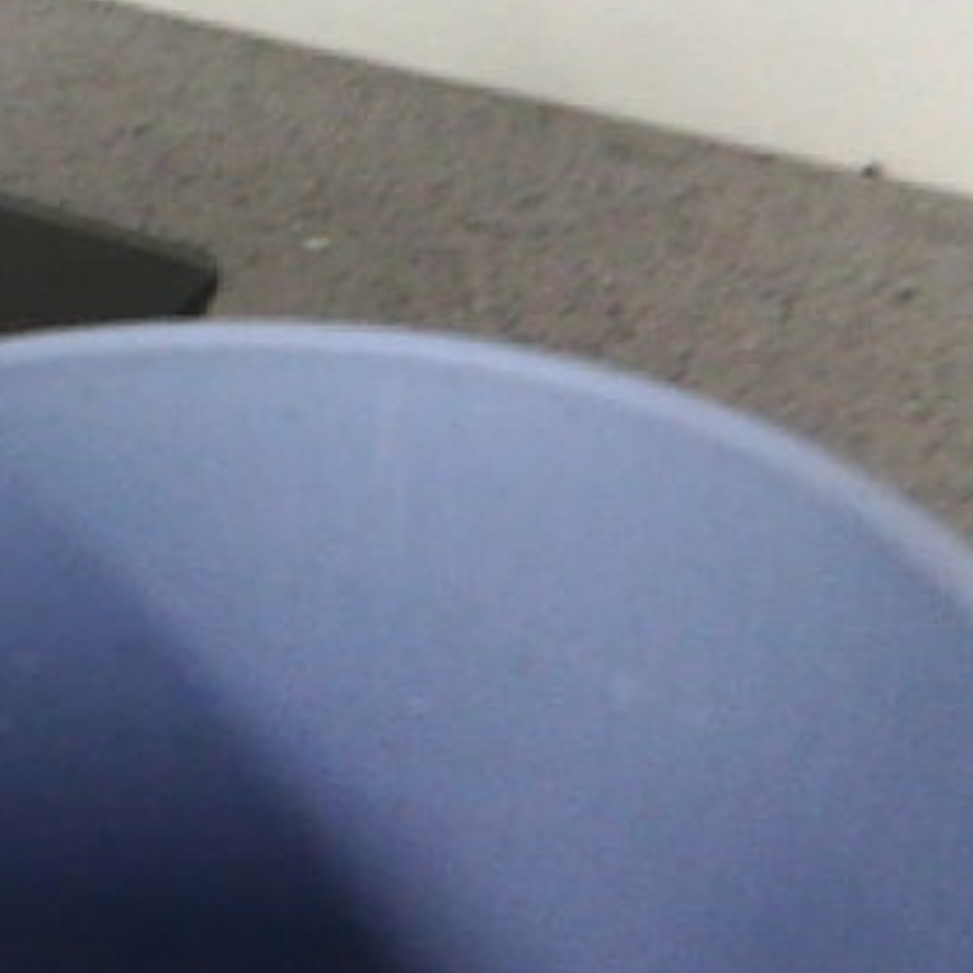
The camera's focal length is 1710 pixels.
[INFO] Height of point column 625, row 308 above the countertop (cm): 0
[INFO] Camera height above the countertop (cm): 18
